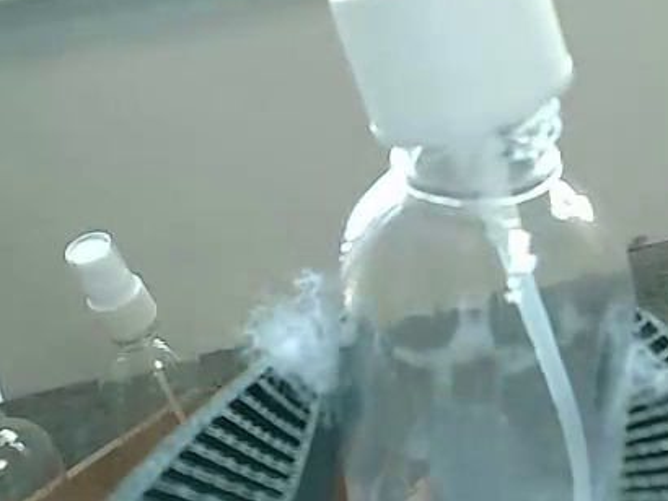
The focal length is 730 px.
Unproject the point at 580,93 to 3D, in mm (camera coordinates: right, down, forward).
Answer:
(158, -101, 455)

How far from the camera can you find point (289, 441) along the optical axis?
0.103 meters

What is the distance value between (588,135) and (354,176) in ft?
0.512

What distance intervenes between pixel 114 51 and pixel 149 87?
0.088 feet

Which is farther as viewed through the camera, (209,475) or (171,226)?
(171,226)

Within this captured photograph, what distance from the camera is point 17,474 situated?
0.913 feet

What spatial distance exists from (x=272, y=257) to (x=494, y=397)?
394 mm

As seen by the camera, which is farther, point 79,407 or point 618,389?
point 79,407

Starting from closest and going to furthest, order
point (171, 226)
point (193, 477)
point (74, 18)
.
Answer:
point (193, 477) → point (74, 18) → point (171, 226)

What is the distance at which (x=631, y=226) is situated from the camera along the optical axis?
489 mm

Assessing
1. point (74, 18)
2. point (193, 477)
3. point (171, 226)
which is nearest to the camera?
point (193, 477)

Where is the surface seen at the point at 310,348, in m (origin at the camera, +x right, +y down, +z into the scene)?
(-0.003, 0.015, 0.112)

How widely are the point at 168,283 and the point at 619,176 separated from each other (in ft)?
1.002

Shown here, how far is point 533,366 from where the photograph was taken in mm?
94

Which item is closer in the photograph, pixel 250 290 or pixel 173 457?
pixel 173 457

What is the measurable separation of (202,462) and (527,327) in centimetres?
4.4

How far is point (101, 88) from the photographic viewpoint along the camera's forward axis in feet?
1.453

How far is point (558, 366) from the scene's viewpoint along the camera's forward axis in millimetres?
94

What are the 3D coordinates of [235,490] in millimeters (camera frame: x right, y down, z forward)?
(-12, 30, 94)

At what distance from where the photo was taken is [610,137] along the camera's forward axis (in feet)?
1.530

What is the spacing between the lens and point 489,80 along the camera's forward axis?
75mm

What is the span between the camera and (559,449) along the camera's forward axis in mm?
98

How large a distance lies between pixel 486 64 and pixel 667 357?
0.051m
